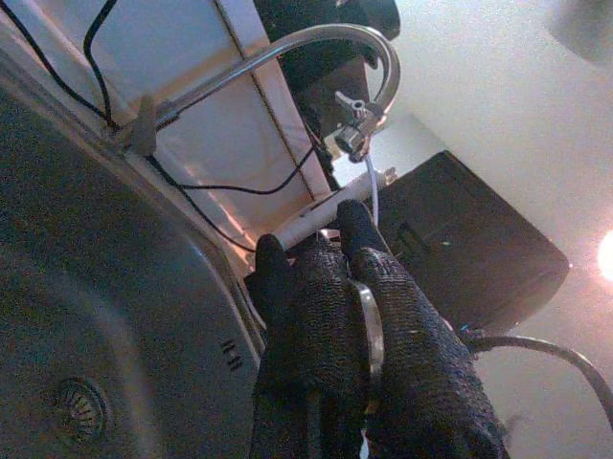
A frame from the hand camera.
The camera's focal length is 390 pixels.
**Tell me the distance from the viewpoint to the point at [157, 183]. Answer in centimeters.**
roughly 53.4cm

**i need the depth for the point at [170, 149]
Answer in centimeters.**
roughly 55.9cm

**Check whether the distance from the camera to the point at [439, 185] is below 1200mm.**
yes

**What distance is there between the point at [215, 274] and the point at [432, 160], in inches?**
roughly 16.0in

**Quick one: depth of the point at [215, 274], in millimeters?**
roughly 578mm

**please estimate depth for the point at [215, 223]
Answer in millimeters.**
roughly 701mm

